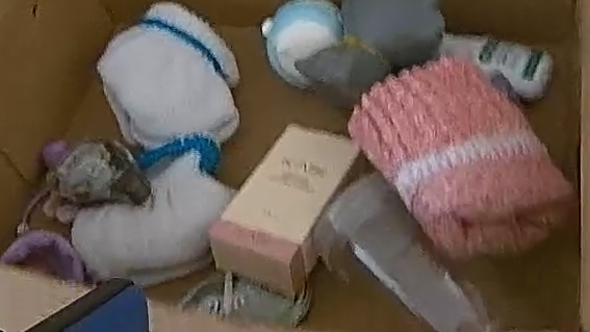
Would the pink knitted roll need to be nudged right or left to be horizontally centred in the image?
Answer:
left
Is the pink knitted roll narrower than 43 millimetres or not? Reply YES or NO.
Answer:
NO
